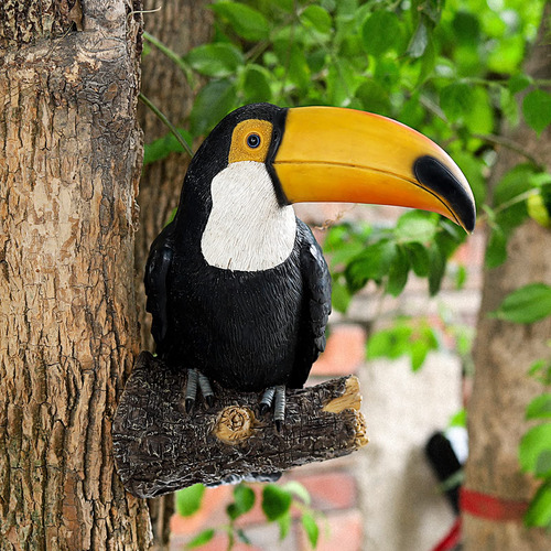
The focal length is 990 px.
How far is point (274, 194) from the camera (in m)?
0.726
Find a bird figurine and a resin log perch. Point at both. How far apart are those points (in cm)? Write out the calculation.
Bird figurine: pixel (263, 249), depth: about 73.6 cm
Resin log perch: pixel (225, 431), depth: about 72.0 cm
Gap in the image plane: about 13.6 cm
Depth gap = 73.6 - 72.0 = 1.6 cm
Distance = sqrt(gap in the image plane^2 + depth gap^2) = sqrt(13.6^2 + 1.6^2) = 13.7 cm
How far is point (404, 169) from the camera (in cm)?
70.4
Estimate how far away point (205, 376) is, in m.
0.768
